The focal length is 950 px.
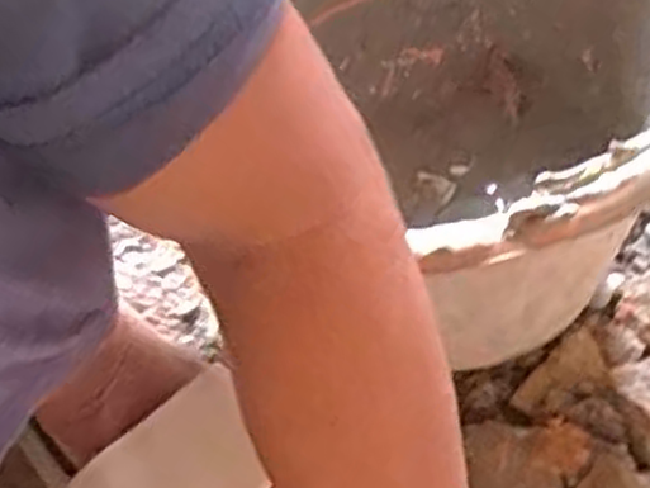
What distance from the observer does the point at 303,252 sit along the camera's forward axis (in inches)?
10.75

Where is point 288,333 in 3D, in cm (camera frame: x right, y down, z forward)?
(-1.0, 2.7, 28.3)

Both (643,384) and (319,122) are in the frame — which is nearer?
(319,122)

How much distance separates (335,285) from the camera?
0.274 m

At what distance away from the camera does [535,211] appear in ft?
1.233

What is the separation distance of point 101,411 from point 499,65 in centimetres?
31.4

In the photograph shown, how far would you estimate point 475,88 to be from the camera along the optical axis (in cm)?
61.3

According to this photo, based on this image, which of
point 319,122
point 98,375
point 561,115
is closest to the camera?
point 319,122

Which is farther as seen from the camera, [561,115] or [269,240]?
[561,115]

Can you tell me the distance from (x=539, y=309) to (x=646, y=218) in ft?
0.563

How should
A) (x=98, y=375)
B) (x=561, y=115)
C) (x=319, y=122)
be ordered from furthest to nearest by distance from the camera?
(x=561, y=115), (x=98, y=375), (x=319, y=122)

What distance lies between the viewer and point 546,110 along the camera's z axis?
0.594 m

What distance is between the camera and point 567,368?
547mm

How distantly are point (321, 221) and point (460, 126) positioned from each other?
0.372m

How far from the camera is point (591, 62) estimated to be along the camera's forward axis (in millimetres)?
563

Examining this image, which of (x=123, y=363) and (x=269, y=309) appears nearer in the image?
(x=269, y=309)

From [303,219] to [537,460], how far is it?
29.9cm

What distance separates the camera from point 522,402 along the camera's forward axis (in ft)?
1.790

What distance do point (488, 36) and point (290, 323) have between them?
366mm

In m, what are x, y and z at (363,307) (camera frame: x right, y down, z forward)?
(0.011, 0.019, 0.277)

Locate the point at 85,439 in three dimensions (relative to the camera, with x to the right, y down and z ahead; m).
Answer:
(-0.121, 0.101, 0.504)

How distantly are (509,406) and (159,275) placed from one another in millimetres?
241

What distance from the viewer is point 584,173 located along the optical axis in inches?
15.05
